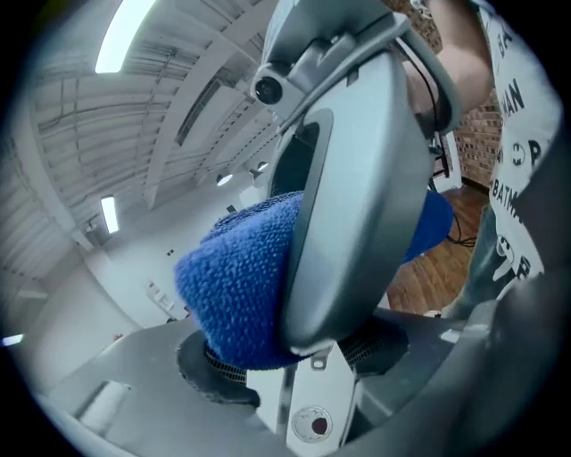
the cloth at (236, 277) camera range: 4.9 cm.
range the surface at (405, 215) to the cloth at (236, 277): 6.9 cm.
the surface at (405, 215) depth estimate: 4.1 cm.
camera distance the surface at (210, 158) minus the surface at (354, 281): 289.7 cm.
the surface at (319, 230) camera depth: 5.0 cm.
